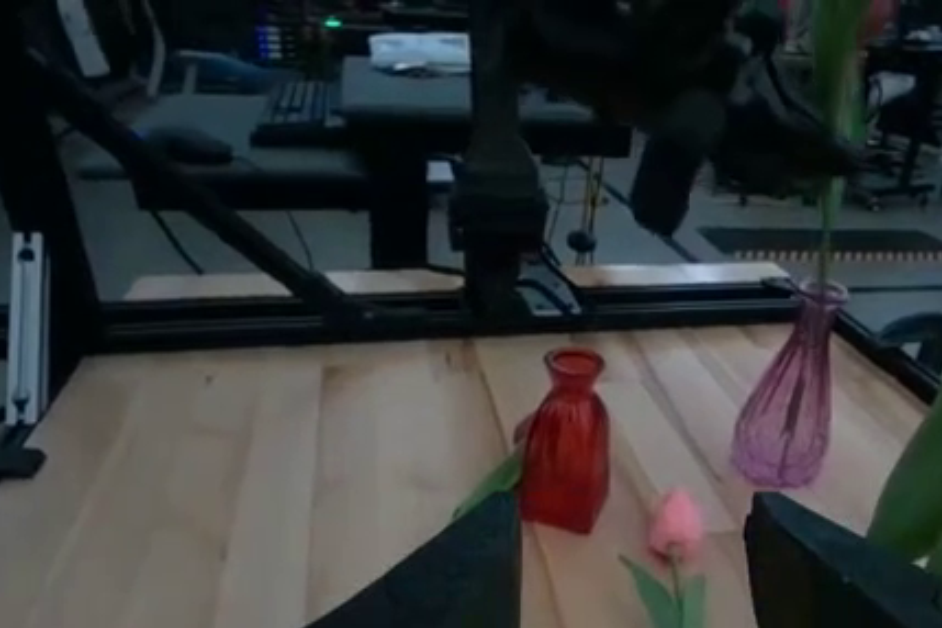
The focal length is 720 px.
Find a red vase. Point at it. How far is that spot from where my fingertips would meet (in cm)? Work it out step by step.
Where the fingertips would meet: at (642, 520), depth ≈ 10.9 cm
Red vase: at (563, 486), depth ≈ 44.7 cm
Forward = object depth − fingertip depth = 44.7 − 10.9 = 33.8 cm
Right of the fingertips ≈ -1.7 cm
Down from the fingertips ≈ 3.6 cm
Straight-line distance = √(forward² + right² + down²) = √(33.8² + (-1.7)² + 3.6²) = 34.0 cm
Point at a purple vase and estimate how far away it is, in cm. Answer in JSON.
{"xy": [782, 420], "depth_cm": 50.8}
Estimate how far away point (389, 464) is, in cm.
50.4
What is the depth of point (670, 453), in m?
0.543
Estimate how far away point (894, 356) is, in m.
0.687
